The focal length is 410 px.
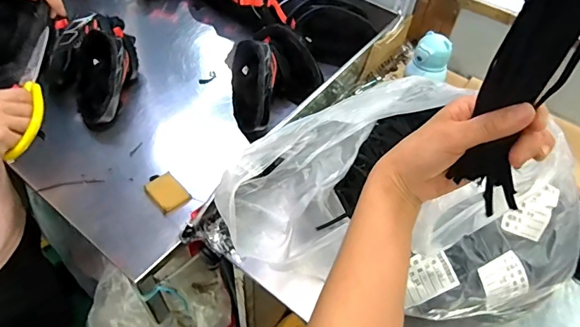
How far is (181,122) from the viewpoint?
858mm

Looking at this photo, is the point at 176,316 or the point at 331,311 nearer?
the point at 331,311

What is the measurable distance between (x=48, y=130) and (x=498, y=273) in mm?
817

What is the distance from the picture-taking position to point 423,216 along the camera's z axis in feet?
1.391

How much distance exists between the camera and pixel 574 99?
0.884 m

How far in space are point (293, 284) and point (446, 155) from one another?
384 mm

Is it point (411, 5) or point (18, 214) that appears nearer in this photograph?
point (18, 214)

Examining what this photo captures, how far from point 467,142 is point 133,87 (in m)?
0.795

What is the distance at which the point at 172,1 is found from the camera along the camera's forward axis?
1179mm

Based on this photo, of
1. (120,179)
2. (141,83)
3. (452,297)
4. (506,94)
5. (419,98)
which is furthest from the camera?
(141,83)

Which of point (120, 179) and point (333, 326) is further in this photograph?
point (120, 179)

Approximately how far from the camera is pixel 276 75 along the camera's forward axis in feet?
2.749

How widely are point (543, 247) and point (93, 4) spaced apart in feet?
3.886

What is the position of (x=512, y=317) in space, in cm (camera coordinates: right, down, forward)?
(34.2, 23.6, 63.3)

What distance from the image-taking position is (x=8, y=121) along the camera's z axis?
464 millimetres

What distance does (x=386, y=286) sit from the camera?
1.061ft

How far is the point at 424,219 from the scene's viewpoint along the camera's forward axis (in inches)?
16.73

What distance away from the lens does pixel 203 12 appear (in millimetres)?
1147

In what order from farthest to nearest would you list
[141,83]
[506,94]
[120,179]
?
[141,83] → [120,179] → [506,94]

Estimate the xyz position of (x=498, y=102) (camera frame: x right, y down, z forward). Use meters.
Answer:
(0.156, -0.046, 0.309)

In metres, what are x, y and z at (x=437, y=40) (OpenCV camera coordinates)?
(0.282, -0.235, 0.788)

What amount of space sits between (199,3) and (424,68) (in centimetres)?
66.2

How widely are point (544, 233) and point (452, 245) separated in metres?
0.146
